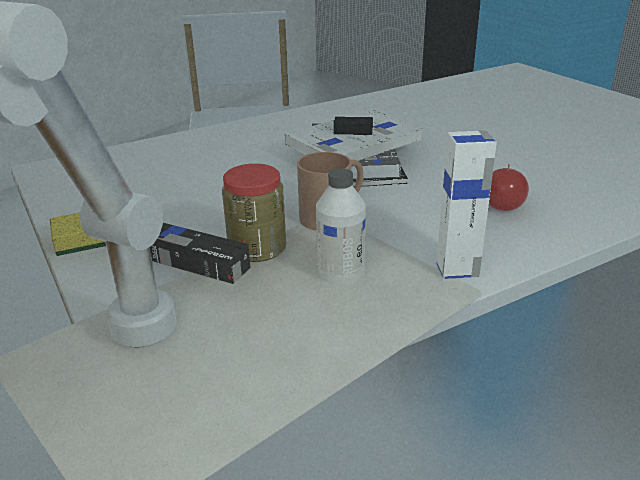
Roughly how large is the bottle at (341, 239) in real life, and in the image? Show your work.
True size ≈ 14.8 cm
Opposite edges: (341, 168), (341, 284)
Size in pixels = 284 - 168 = 116 px
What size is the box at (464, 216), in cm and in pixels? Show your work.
True size ≈ 18.9 cm
Opposite edges: (459, 277), (472, 131)
Size in pixels = √((472 - 459)² + (277 - 131)²) = 147 px
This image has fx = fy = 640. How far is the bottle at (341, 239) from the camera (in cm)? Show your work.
Depth = focal length · true size / size in pixels = 640 · 14.8 / 116 = 81.7 cm
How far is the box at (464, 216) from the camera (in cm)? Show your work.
Depth = focal length · true size / size in pixels = 640 · 18.9 / 147 = 82.3 cm
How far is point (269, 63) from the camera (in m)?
2.680
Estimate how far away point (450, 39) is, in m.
2.601
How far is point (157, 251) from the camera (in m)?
0.856
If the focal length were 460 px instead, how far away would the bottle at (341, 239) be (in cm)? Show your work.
Depth = focal length · true size / size in pixels = 460 · 14.8 / 116 = 58.7 cm
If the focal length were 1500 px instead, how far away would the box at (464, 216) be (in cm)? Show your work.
Depth = focal length · true size / size in pixels = 1500 · 18.9 / 147 = 192.9 cm
